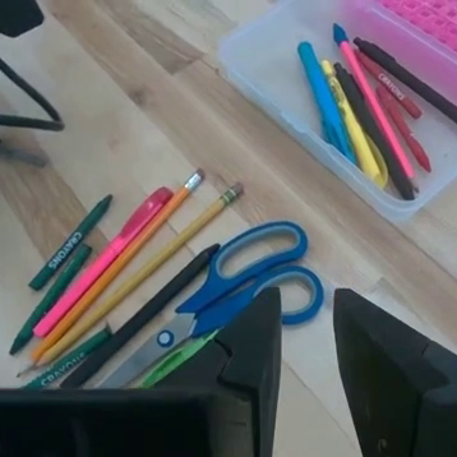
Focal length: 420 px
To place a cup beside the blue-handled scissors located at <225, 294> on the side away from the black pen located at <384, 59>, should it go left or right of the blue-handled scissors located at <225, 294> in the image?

left

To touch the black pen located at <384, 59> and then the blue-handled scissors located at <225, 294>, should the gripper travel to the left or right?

left

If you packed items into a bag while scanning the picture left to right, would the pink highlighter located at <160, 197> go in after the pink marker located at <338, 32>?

no

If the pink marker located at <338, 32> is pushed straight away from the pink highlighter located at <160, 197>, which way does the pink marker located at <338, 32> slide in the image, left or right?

right

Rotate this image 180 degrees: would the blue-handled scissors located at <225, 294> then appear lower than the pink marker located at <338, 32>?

no

